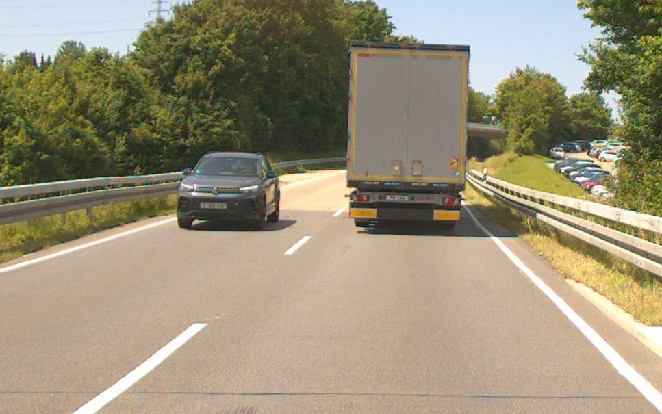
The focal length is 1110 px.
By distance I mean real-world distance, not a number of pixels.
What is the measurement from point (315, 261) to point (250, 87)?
63284 millimetres

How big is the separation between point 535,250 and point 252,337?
33.9 feet

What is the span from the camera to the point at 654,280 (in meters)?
11.9

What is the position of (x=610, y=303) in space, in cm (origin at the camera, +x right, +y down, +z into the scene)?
(293, 97, 1140)

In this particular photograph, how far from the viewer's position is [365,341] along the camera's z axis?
9.44m

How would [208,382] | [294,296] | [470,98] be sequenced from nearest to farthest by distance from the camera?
1. [208,382]
2. [294,296]
3. [470,98]

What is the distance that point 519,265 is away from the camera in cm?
1649

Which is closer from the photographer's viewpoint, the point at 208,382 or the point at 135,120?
the point at 208,382

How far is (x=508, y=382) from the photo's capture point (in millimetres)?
7662

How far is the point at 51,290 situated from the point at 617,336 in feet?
22.5

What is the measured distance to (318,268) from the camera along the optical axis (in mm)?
15726

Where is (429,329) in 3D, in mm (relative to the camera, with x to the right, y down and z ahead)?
(909, 1071, 10158)

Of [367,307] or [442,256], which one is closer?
[367,307]

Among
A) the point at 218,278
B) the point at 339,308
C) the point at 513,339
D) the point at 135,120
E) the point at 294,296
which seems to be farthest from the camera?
the point at 135,120

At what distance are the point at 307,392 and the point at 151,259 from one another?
32.5 ft

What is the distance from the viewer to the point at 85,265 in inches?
637

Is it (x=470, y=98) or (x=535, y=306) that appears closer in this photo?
(x=535, y=306)

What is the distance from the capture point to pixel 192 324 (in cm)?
1041

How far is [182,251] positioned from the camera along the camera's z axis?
18.4 m

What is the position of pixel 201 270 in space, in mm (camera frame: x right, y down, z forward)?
(-1765, 829, 15487)

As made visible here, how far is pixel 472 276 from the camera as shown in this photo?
48.7 ft

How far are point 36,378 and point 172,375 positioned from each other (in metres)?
0.90

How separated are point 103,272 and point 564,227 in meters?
10.1
